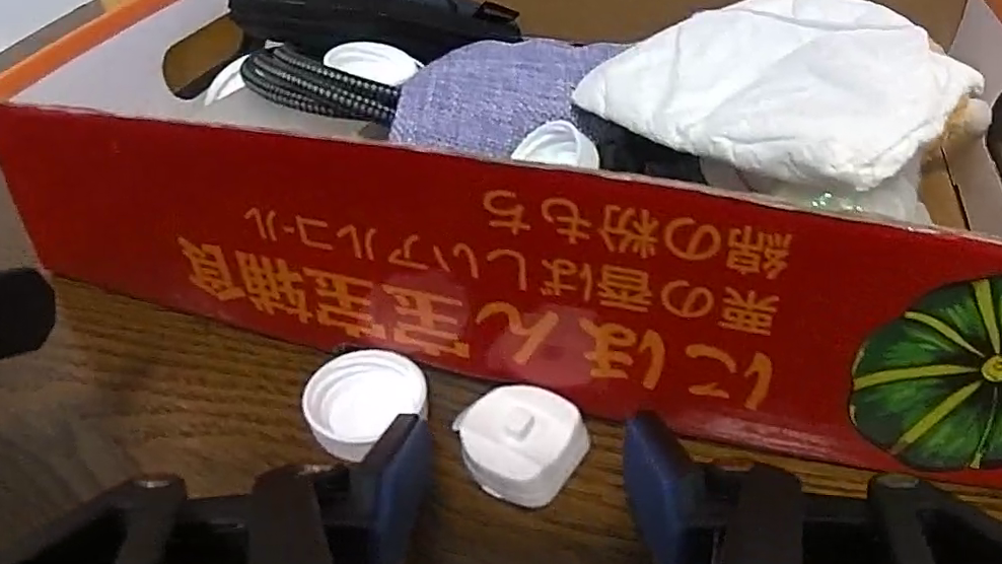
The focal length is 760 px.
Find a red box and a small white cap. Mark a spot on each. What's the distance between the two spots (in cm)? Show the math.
Red box: pixel (950, 352), depth ≈ 13.2 cm
Small white cap: pixel (522, 439), depth ≈ 16.5 cm
Difference across the image ≈ 8.8 cm
Depth difference = 16.5 - 13.2 = 3.3 cm
Total distance = √(difference across the image² + depth difference²) = √(8.8² + 3.3²) = 9.4 cm
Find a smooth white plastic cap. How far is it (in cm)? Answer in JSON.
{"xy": [556, 141], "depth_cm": 21.5}
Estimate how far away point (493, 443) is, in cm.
16.4
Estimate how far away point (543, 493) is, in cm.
15.9
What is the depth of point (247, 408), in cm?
18.4
